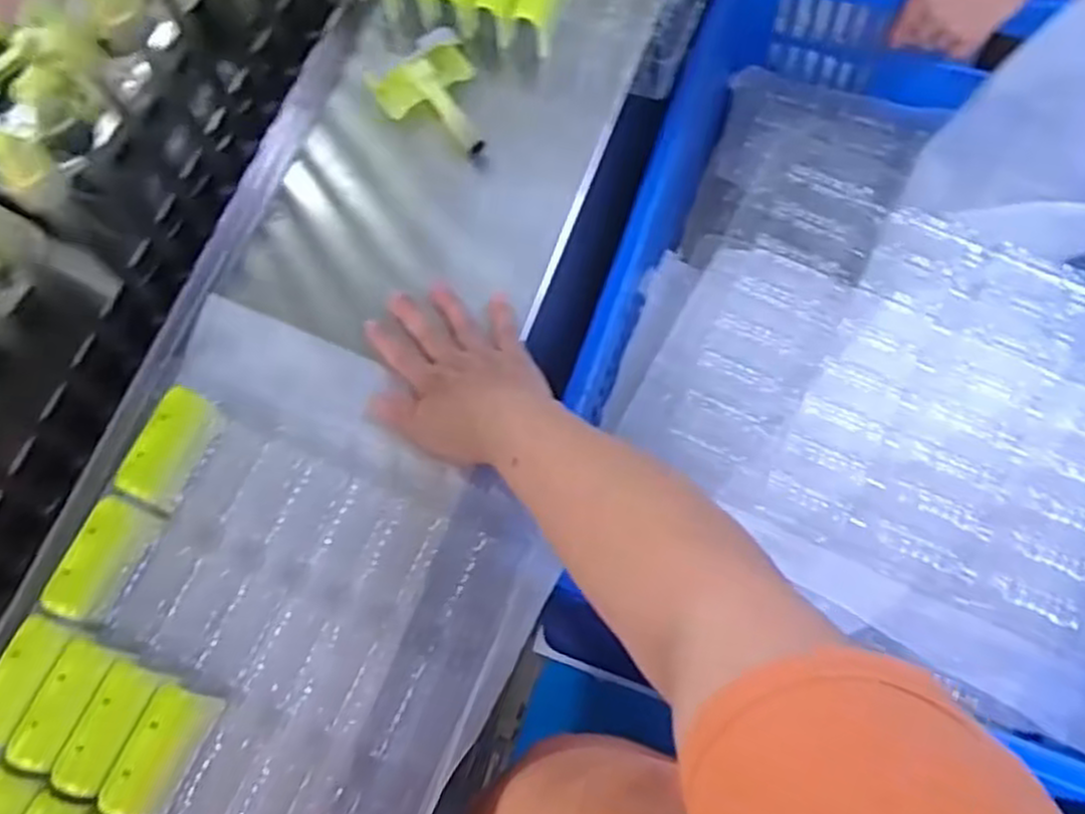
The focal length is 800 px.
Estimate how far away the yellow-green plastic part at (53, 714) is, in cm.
47.1
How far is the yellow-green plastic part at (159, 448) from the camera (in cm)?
52.7
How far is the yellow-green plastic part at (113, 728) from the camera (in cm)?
47.0
